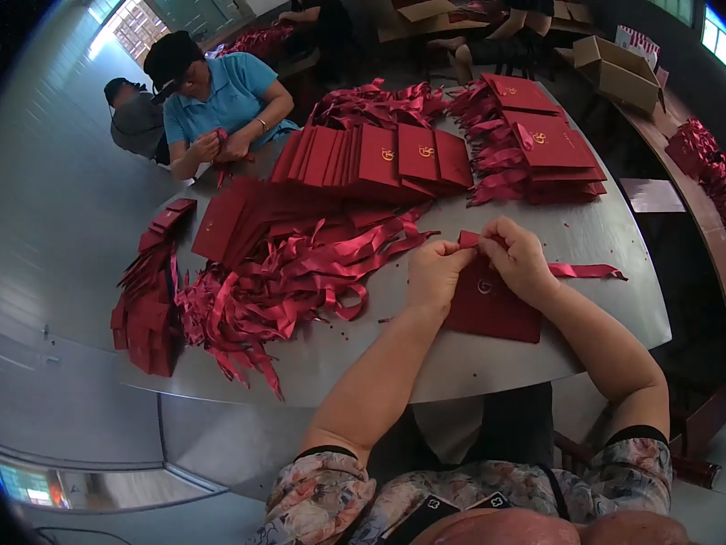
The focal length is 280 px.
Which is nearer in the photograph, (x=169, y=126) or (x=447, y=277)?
(x=447, y=277)

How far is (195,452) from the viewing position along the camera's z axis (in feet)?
4.324

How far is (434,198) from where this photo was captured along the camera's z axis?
0.461 metres

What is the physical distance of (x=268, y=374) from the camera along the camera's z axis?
443 mm

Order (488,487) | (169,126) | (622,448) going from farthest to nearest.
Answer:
(169,126) → (488,487) → (622,448)

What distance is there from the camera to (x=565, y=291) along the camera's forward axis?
271mm

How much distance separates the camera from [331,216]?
48.9 centimetres

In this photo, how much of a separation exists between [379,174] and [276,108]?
23.45 inches

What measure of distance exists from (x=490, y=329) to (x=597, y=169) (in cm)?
35.4

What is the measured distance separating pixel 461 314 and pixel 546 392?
24.9 centimetres

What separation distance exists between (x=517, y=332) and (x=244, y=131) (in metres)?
0.886

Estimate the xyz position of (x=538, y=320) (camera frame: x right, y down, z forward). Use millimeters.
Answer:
(239, 64, 323)

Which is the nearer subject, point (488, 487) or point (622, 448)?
point (622, 448)

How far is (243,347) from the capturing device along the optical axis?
0.483m

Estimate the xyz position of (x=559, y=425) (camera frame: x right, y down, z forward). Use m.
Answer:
(0.822, 0.639, 0.825)

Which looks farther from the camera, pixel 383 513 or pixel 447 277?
pixel 447 277

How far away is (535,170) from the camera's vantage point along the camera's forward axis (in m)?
0.377

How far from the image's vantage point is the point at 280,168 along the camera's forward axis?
1.560ft

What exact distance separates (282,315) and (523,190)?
461mm

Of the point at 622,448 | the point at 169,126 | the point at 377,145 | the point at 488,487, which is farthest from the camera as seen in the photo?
the point at 169,126

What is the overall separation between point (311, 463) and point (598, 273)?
47.5cm

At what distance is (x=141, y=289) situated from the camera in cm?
62.5

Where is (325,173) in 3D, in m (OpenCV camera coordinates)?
(-0.065, -0.166, 0.448)
